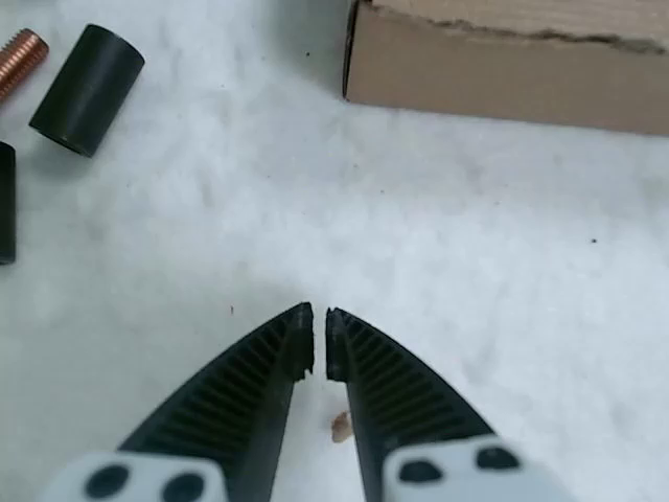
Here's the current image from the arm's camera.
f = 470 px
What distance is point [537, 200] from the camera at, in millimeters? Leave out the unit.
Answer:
178
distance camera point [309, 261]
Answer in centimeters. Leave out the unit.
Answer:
16.5
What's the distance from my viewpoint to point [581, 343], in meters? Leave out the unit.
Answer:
0.172
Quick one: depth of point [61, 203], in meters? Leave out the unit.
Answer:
0.158
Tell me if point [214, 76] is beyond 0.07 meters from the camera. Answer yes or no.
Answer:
Yes
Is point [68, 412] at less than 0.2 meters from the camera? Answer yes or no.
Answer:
Yes
